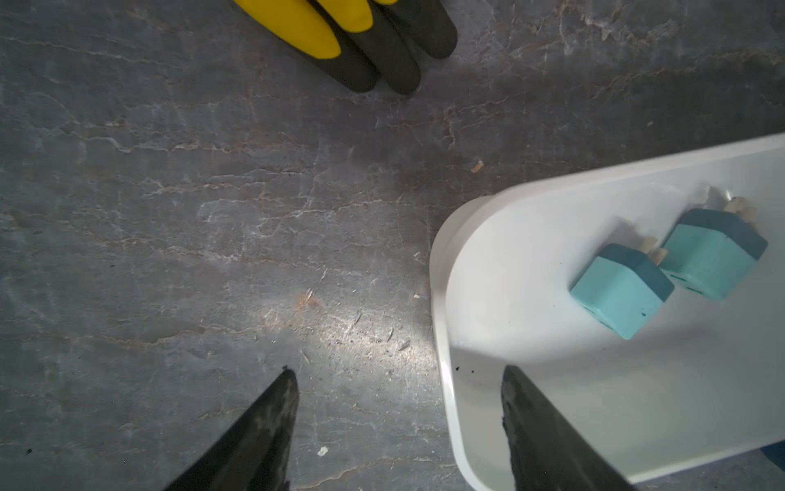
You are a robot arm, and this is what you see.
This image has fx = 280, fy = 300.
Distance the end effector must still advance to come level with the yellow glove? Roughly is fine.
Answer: roughly 0.10 metres
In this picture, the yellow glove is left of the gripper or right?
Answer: left
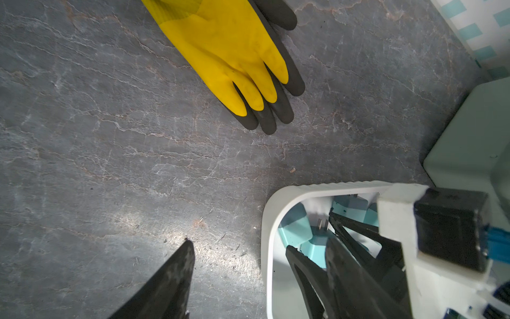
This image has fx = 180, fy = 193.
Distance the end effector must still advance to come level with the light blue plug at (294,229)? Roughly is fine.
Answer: roughly 0.11 metres
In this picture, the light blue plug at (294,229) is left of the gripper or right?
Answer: right
